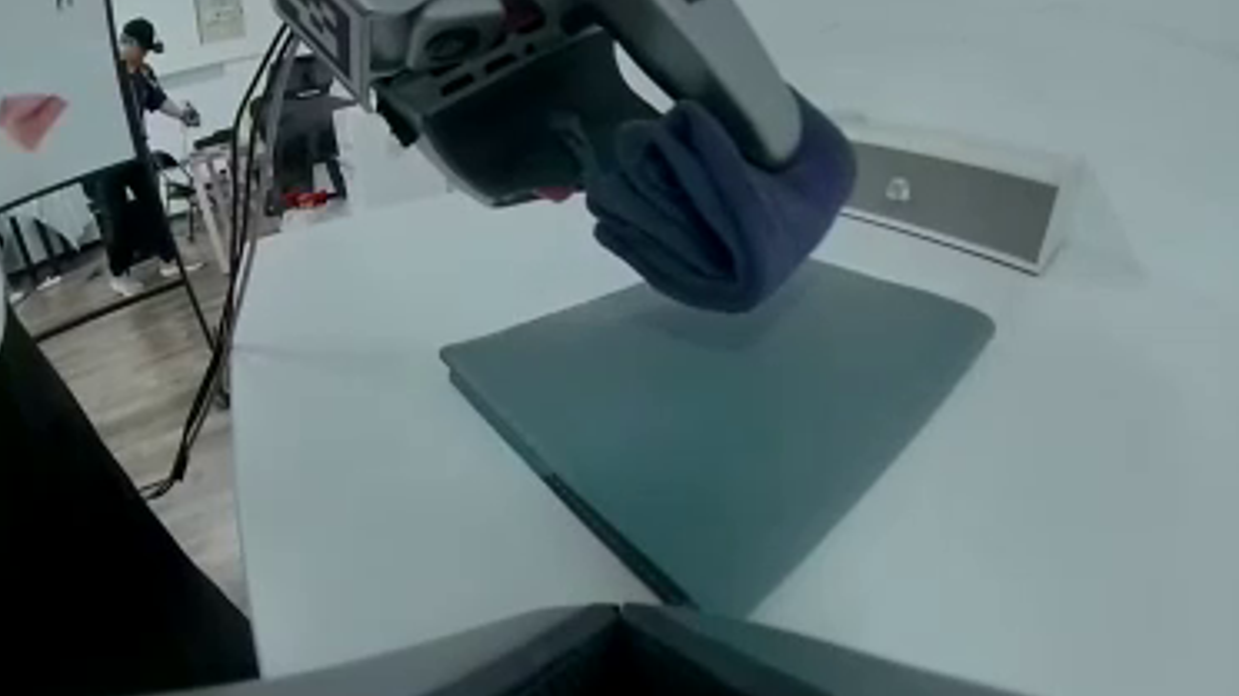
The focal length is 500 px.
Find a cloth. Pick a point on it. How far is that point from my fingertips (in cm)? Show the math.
Where the fingertips would meet: pixel (593, 599), depth ≈ 10.7 cm
Cloth: pixel (721, 211), depth ≈ 14.4 cm
Forward = object depth − fingertip depth = 14.4 − 10.7 = 3.7 cm
Right of the fingertips ≈ 3.6 cm
Down from the fingertips ≈ -9.8 cm
Straight-line distance = √(forward² + right² + down²) = √(3.7² + 3.6² + (-9.8)²) = 11.1 cm
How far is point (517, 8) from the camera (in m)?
0.151
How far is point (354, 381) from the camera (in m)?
0.195
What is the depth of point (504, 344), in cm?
19.9
